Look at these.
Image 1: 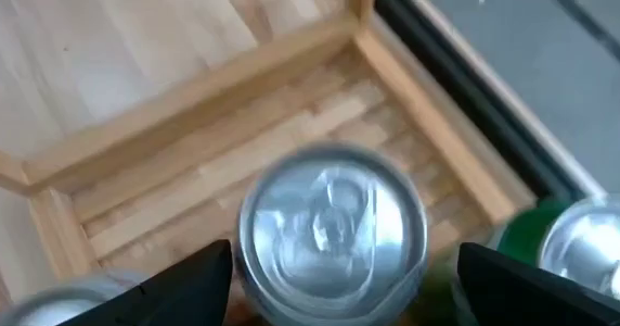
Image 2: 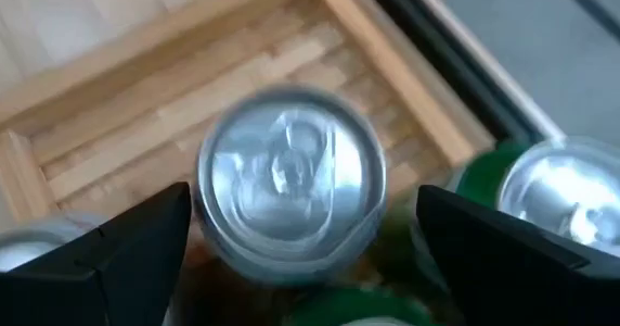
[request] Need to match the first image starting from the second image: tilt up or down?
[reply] Up.
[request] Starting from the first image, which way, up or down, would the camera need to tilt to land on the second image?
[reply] Down.
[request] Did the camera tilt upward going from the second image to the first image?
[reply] Yes.
